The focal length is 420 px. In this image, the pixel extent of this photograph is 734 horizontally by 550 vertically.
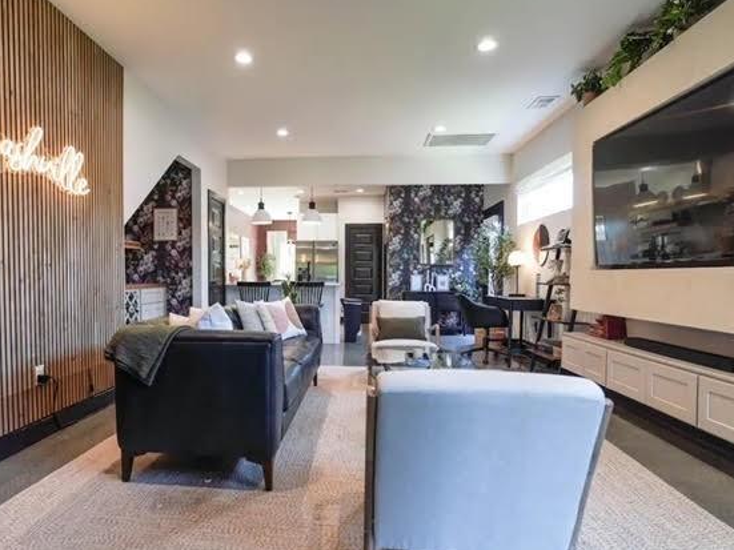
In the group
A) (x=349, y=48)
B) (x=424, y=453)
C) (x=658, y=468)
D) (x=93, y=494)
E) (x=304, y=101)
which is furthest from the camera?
(x=304, y=101)

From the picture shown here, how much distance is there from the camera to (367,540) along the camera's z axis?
153 cm

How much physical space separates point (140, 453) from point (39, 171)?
2078 millimetres

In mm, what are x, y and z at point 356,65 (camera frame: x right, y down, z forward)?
(-104, -1941, 3855)

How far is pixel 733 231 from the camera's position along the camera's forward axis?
2584 mm

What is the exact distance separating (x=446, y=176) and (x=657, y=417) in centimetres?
459

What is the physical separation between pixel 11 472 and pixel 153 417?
1.02 meters

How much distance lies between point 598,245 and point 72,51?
4.75 metres

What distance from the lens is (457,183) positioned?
6959 millimetres

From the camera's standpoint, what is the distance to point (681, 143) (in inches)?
117

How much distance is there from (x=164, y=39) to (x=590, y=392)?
3.87 m

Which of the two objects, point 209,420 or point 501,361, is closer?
point 209,420

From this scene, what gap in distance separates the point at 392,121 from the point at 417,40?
1832mm

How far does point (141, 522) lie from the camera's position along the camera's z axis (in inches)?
74.1

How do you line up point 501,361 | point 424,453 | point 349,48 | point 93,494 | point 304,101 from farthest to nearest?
point 501,361 → point 304,101 → point 349,48 → point 93,494 → point 424,453

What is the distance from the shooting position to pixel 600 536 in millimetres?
1911

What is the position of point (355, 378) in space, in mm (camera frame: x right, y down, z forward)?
(-138, 1132, 4543)

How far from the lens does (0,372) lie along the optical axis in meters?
2.51

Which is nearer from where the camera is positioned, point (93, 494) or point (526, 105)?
point (93, 494)

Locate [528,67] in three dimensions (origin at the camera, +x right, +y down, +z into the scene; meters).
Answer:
(1.51, -1.95, 3.97)

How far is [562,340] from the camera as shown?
4.45 m

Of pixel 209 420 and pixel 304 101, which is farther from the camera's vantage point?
pixel 304 101

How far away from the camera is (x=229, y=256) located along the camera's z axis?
8435 mm
